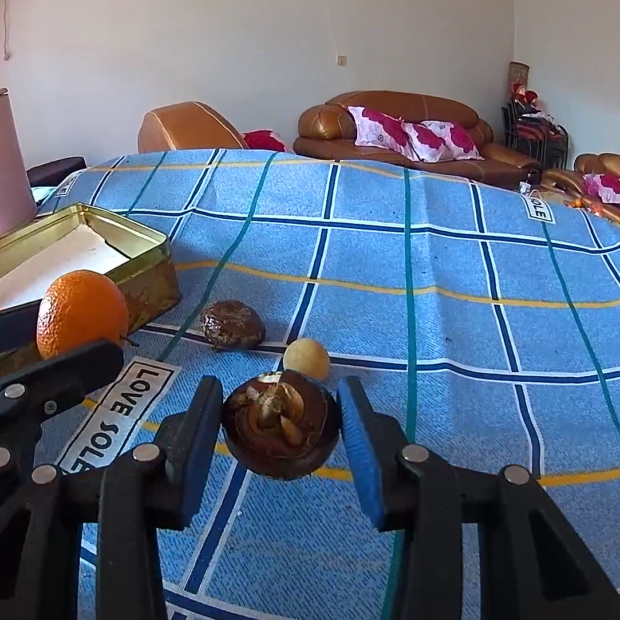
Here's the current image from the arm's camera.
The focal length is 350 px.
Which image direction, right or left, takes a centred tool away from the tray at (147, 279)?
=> Right.
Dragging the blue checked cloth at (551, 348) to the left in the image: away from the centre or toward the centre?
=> Toward the centre.
